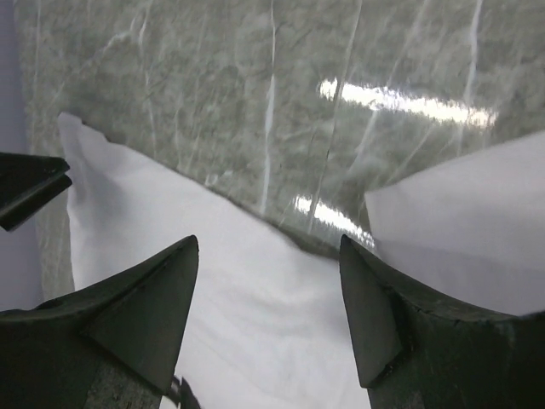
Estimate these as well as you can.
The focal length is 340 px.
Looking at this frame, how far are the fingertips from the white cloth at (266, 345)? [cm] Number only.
10.6

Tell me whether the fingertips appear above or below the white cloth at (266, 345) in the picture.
above

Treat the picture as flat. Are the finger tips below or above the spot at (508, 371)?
above

